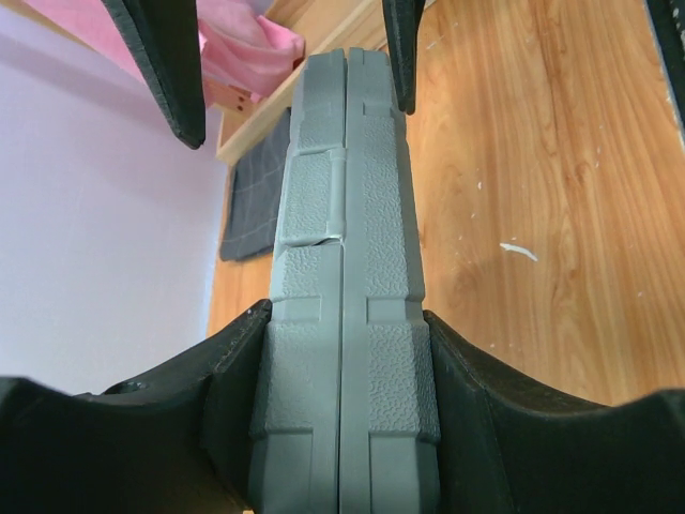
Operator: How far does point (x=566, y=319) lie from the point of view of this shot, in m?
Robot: 0.273 m from the camera.
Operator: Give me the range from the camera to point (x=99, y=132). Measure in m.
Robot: I'd estimate 0.728 m.
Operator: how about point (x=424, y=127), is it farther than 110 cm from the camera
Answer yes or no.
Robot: no
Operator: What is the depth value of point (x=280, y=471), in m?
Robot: Point (x=280, y=471) sits about 0.093 m away.
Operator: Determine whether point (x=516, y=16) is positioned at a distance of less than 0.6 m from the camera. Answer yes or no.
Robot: yes
